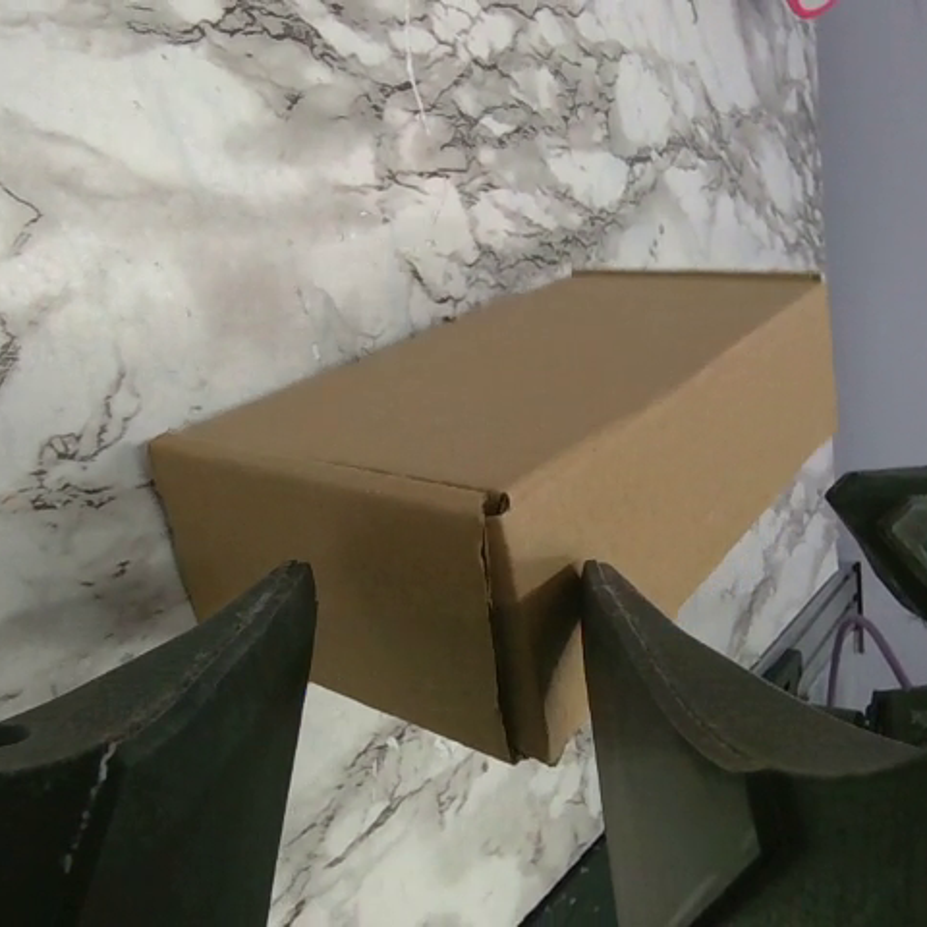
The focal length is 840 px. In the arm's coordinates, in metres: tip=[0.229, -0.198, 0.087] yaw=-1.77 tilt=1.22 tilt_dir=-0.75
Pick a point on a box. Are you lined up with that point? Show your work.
Box: pixel (588, 425)
Spot straight below the gripper: (444, 579)
Gap right in the image ≈ 0.024 m
Gap up in the image ≈ 0.028 m
Image right, in the arm's axes = (cos(yaw), sin(yaw)) = (cos(-1.77), sin(-1.77)) = (-0.198, -0.980)
Image up, in the arm's axes = (-sin(yaw), cos(yaw)) = (0.980, -0.198)
Move = gap right · image right + gap up · image up = 0.024 · (-0.198, -0.980) + 0.028 · (0.980, -0.198) = (0.023, -0.029) m
New position = tip + move = (0.229, -0.198) + (0.023, -0.029) = (0.252, -0.227) m
Distance to move = √(0.023² + (-0.029)²) = 0.037 m
Lined up (within 0.02 m)? 0.037 ≥ 0.02, so no
